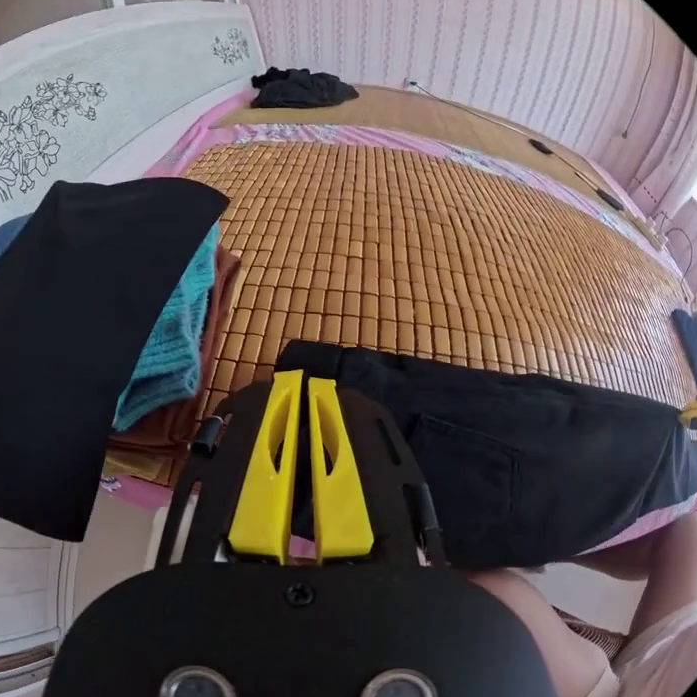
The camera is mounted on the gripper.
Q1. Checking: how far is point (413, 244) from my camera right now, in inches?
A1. That's 17.6 in.

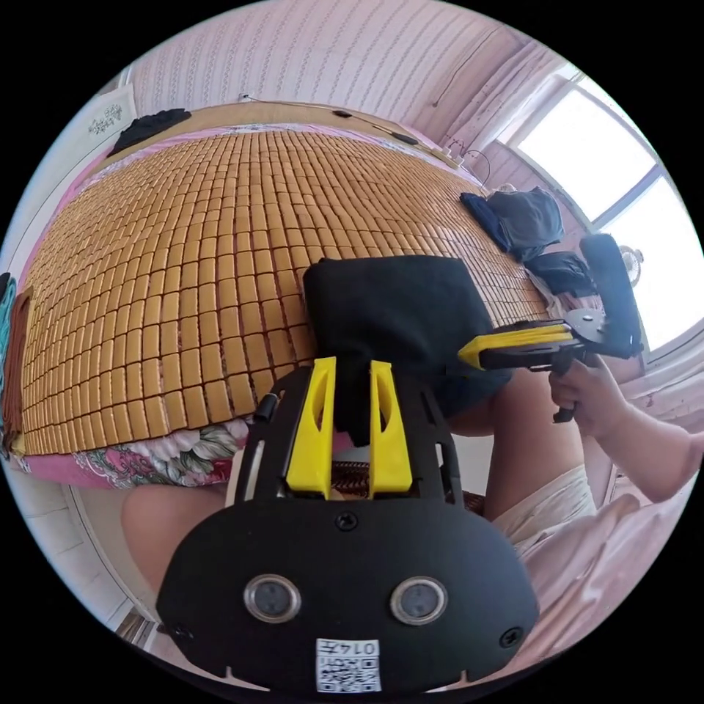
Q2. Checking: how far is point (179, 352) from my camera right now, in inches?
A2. That's 6.8 in.

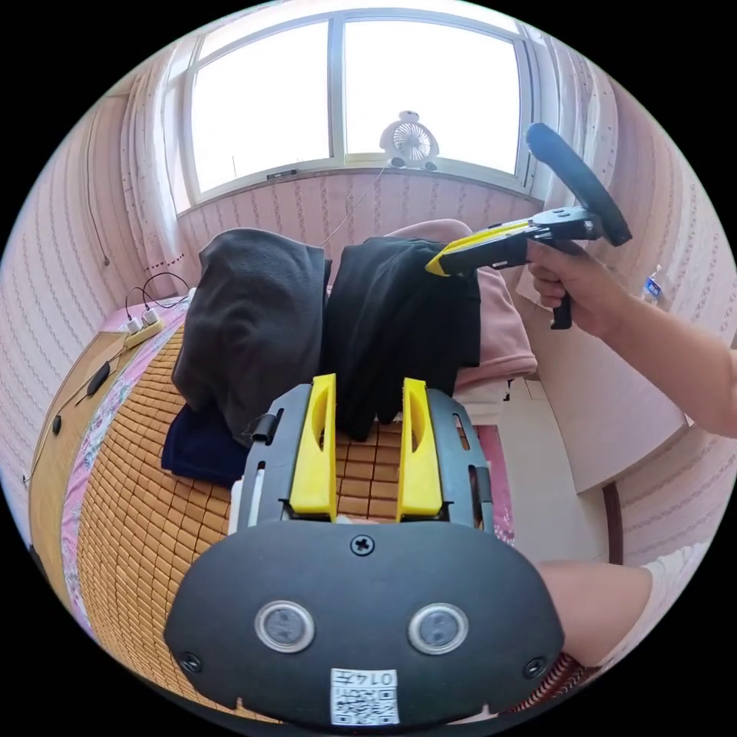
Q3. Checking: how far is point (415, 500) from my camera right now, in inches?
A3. That's 2.4 in.

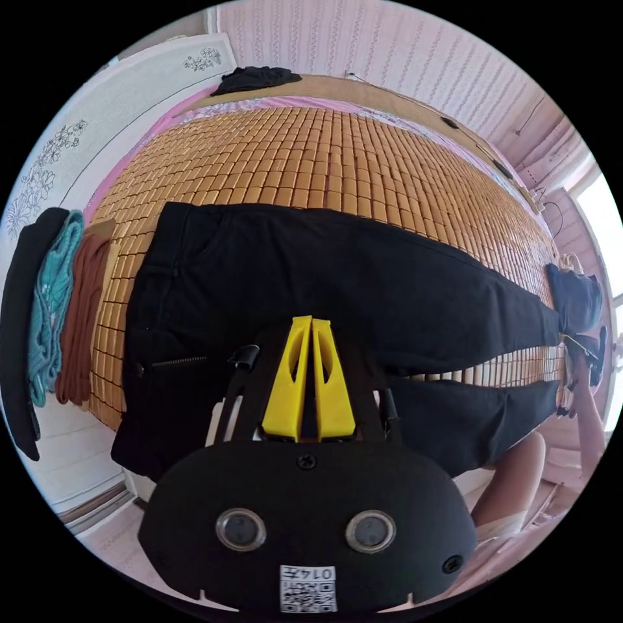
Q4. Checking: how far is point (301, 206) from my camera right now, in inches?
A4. That's 8.7 in.

